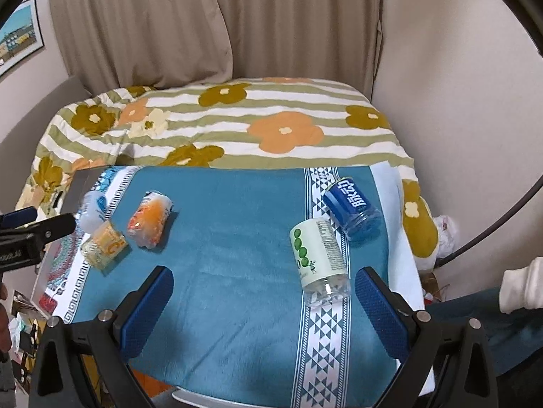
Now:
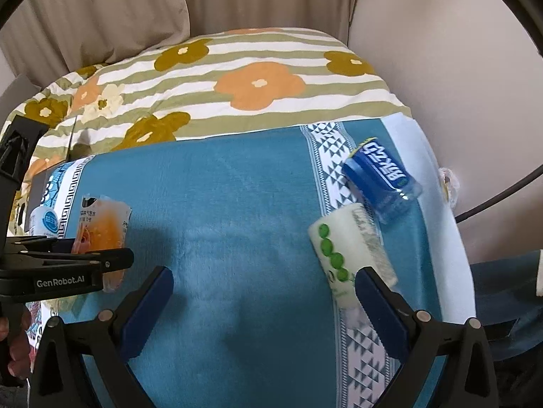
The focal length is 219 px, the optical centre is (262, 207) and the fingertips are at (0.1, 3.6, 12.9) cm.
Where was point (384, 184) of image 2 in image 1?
[349, 210]
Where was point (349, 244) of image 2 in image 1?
[312, 242]
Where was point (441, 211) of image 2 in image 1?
[398, 232]
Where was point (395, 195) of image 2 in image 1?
[356, 217]
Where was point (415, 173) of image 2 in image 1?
[386, 207]
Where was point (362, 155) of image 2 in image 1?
[336, 189]
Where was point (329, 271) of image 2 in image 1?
[297, 260]
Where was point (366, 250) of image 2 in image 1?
[323, 247]
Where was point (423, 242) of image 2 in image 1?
[384, 257]
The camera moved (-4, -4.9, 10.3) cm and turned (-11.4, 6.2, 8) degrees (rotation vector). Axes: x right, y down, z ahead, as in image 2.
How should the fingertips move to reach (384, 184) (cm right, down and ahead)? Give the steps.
In image 1: (349, 210)
Lens distortion: too large to triangulate
Estimated depth ~ 20.1 cm
Right of the camera ~ 12.7 cm
Down from the camera ~ -2.4 cm
From the fingertips = (right, down, depth) - fingertips = (12.7, -2.4, 20.1) - (0.1, 3.6, 12.9) = (12.6, -6.0, 7.2) cm
Is that point where the fingertips would close? no
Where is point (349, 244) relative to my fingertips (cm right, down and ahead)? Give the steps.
In image 1: (312, 242)
Lens distortion: too large to triangulate
Estimated depth ~ 17.2 cm
Right of the camera ~ 7.4 cm
Down from the camera ~ 3.1 cm
From the fingertips = (right, down, depth) - fingertips = (7.4, 3.1, 17.2) - (0.1, 3.6, 12.9) = (7.3, -0.5, 4.3) cm
Is that point where the fingertips would close? no
